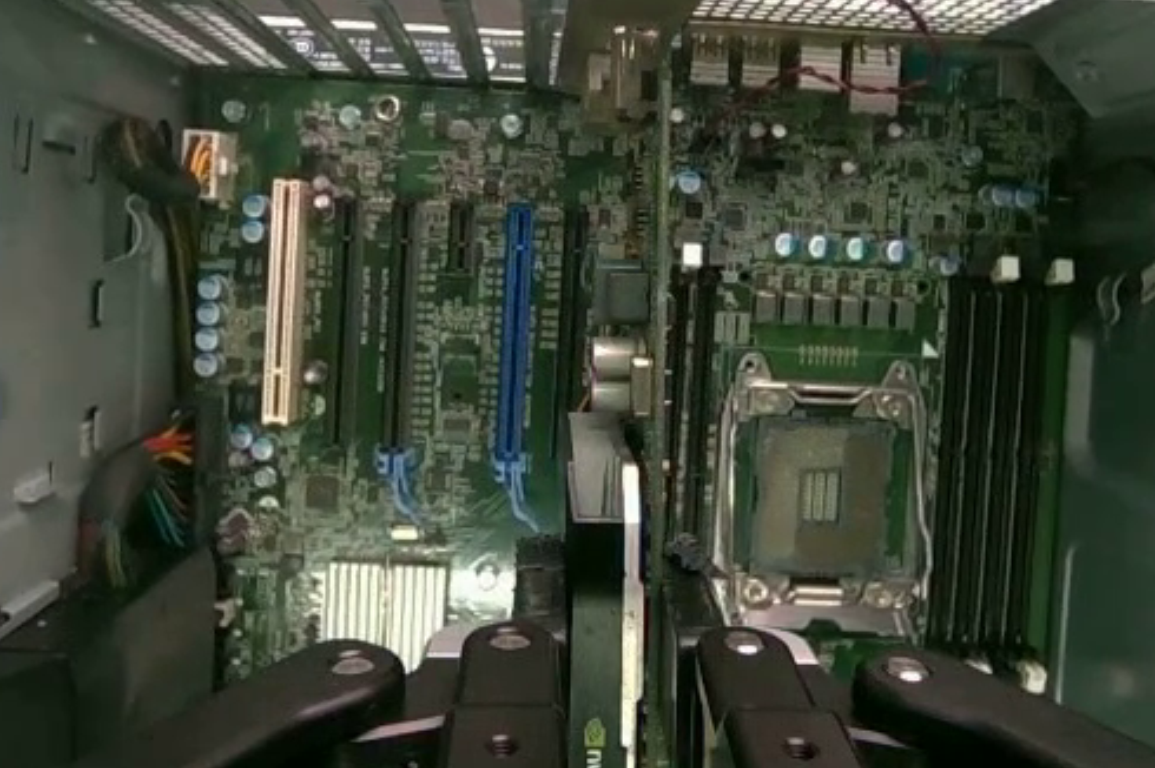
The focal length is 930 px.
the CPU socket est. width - 7.7 cm
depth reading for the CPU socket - 34.0 cm
